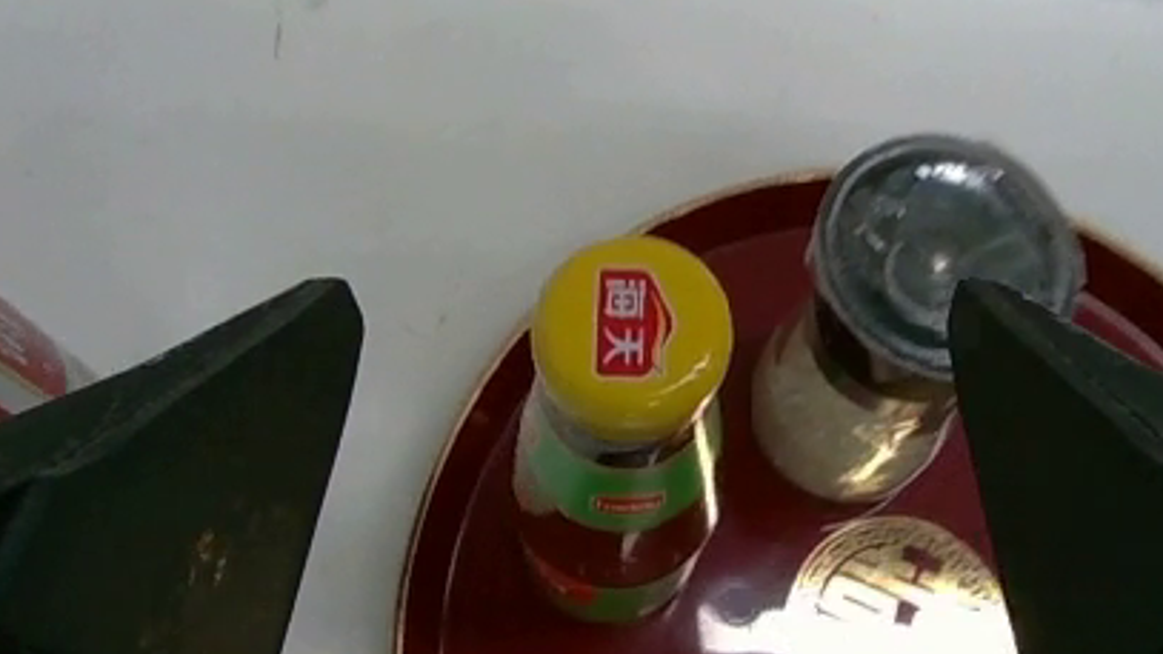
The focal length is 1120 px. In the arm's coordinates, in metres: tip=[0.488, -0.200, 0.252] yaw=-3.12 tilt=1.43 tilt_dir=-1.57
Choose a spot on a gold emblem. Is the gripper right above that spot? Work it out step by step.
Gold emblem: pixel (898, 649)
Going straight down, the gripper lands at: (626, 397)
Gap right in the image: about 0.100 m
Gap up in the image: about -0.009 m
Image right, in the arm's axes = (cos(yaw), sin(yaw)) = (cos(-3.12), sin(-3.12)) = (-1.000, -0.022)
Image up, in the arm's axes = (-sin(yaw), cos(yaw)) = (0.022, -1.000)
Move = gap right * image right + gap up * image up = 0.100 * (-1.000, -0.022) + (-0.009) * (0.022, -1.000) = (-0.100, 0.007) m
Target = tip + move = (0.488, -0.200) + (-0.100, 0.007) = (0.388, -0.193) m
Distance to move = sqrt((-0.100)^2 + 0.007^2) = 0.100 m
Lined up (within 0.02 m)? 0.100 >= 0.02, so no
